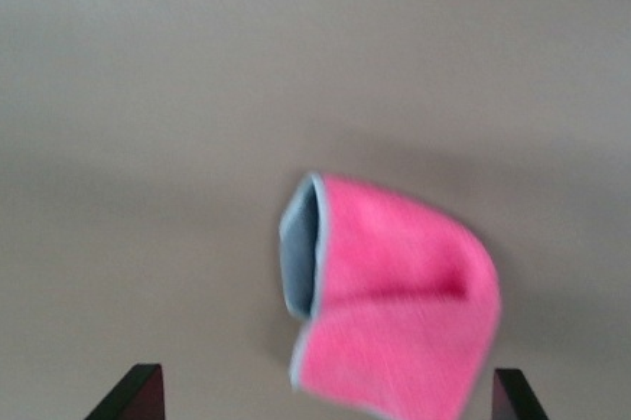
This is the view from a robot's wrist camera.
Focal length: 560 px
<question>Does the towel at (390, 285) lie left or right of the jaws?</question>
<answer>Looks like right.</answer>
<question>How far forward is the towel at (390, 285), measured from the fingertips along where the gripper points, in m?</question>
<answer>Estimated 0.176 m.</answer>
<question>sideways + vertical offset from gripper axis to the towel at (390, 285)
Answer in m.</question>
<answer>It's 0.025 m right and 0.028 m down in the gripper's frame.</answer>
